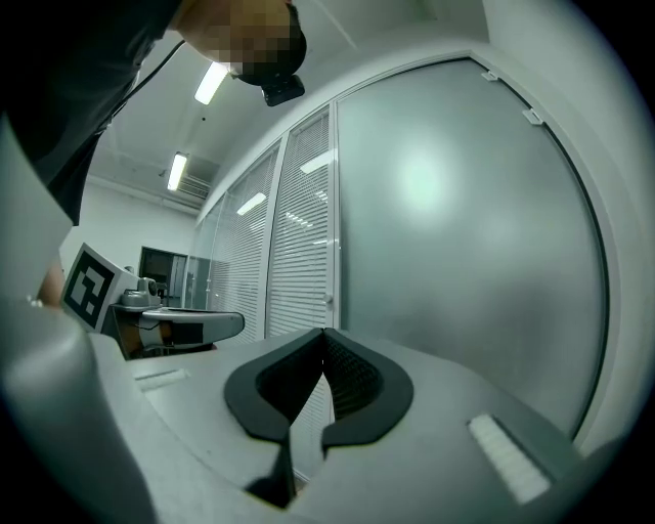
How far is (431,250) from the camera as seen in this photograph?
1.160ft

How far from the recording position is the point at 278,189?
829 mm

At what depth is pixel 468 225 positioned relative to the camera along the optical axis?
303mm

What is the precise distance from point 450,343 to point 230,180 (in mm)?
2279

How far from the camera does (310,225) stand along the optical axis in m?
0.617

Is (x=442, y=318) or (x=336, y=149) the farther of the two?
(x=336, y=149)

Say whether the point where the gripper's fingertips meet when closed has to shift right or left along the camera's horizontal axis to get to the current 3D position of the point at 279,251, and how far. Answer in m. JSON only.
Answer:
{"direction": "left", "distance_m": 0.220}

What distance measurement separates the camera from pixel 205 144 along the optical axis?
208.6cm

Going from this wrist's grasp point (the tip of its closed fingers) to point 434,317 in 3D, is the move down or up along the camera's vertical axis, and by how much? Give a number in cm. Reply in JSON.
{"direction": "down", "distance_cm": 10.1}

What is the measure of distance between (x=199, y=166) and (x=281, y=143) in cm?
315.0

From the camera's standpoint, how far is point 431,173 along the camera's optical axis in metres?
0.372

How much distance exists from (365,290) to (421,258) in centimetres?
18.0

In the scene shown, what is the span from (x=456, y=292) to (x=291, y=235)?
0.633 m

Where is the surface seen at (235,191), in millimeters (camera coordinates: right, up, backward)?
(-942, 651, -1388)

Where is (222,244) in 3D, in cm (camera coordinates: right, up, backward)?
(-98.9, 10.5, -129.1)

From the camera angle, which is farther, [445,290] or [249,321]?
[249,321]

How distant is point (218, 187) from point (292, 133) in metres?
1.837

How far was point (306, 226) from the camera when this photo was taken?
0.631 m

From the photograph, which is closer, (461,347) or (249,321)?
(461,347)

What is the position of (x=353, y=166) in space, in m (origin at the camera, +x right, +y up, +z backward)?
(0.101, 0.347, -0.550)

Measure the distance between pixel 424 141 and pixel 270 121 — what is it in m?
1.693

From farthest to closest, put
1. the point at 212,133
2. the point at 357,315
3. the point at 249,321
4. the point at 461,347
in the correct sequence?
the point at 212,133
the point at 249,321
the point at 357,315
the point at 461,347

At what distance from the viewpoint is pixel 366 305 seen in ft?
1.430

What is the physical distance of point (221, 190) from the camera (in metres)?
1.813

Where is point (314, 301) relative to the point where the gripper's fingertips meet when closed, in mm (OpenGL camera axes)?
(-40, -113, -434)

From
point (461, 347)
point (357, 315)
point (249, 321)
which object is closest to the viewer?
point (461, 347)

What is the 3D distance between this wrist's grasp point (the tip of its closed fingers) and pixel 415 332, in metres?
0.359
